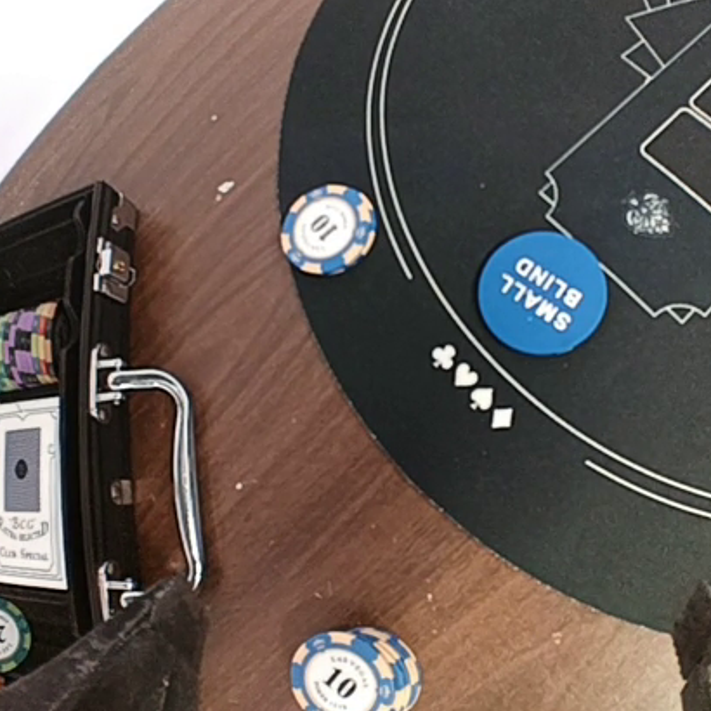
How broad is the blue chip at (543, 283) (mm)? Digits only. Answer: 49
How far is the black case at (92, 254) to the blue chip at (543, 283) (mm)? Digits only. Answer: 201
